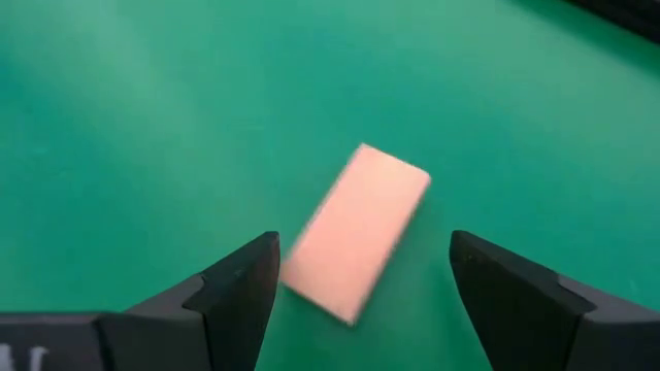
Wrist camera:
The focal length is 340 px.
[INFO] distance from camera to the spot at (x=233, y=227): 14.0 cm
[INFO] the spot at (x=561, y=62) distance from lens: 16.8 cm
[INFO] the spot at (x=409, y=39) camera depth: 18.4 cm
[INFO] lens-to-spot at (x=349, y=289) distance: 10.9 cm
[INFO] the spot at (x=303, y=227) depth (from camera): 13.7 cm
